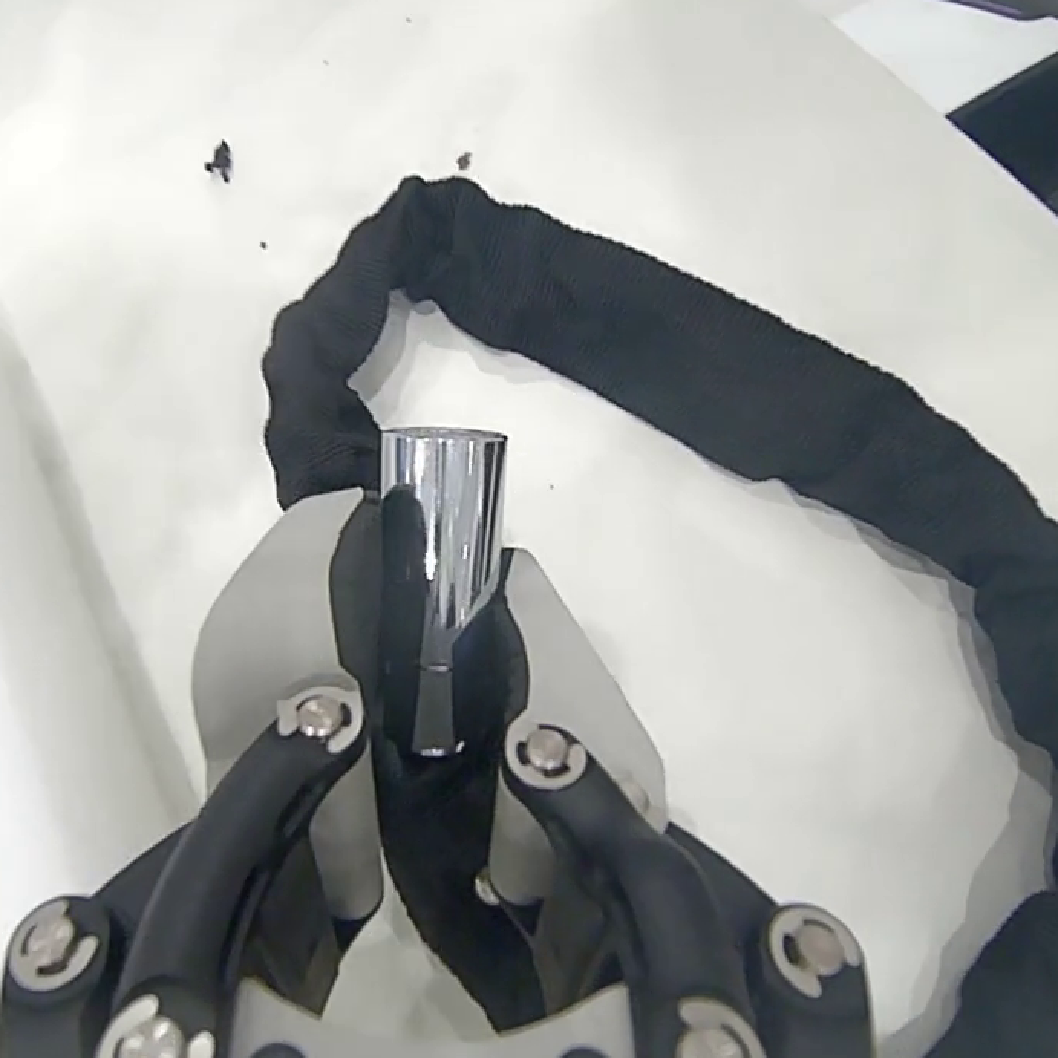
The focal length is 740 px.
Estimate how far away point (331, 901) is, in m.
0.092
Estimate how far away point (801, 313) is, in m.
0.185
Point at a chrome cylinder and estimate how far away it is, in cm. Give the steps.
Location: (441, 476)
Opposite edges: (444, 429), (444, 755)
Size in pixels = 755 − 429 = 326 px
Physical size ≈ 4.9 cm
Distance = focal length × physical size / size in pixels = 740 × 4.9 / 326 = 11.1 cm
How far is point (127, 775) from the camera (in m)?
0.148
